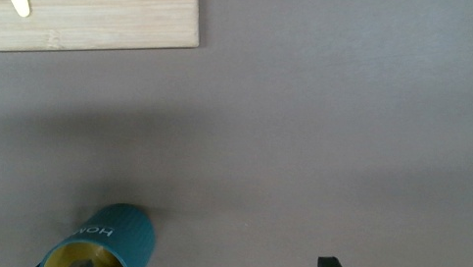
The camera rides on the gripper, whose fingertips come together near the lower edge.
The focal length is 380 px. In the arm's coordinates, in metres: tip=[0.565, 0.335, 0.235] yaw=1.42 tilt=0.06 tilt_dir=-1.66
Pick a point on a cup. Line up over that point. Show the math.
Cup: at (103, 260)
Spot straight below the gripper: (231, 156)
Offset right in the picture ≈ -0.132 m
Offset up in the picture ≈ -0.101 m
Picture right, in the arm's axes = (cos(yaw), sin(yaw)) = (cos(1.42), sin(1.42)) = (0.150, 0.989)
Picture up, in the arm's axes = (-sin(yaw), cos(yaw)) = (-0.989, 0.150)
Move = offset right × picture right + offset up × picture up = -0.132 × (0.150, 0.989) + (-0.101) × (-0.989, 0.150) = (0.080, -0.146) m
New position = tip + move = (0.565, 0.335) + (0.080, -0.146) = (0.645, 0.189) m
Length of the move = √(0.080² + (-0.146)²) = 0.166 m
Lined up to begin with (within 0.02 m)? 0.166 ≥ 0.02, so no
